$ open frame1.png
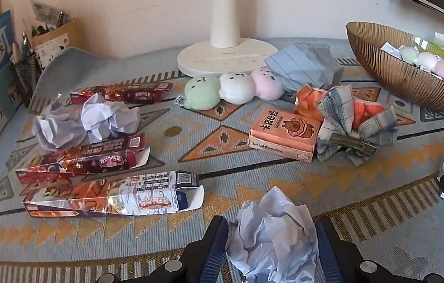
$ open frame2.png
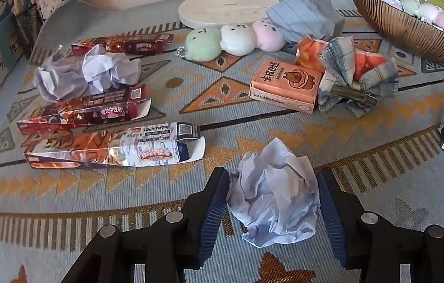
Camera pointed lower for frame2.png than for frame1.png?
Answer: Yes.
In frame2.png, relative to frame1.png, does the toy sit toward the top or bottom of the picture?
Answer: Top.
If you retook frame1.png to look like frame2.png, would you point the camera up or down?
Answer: Down.
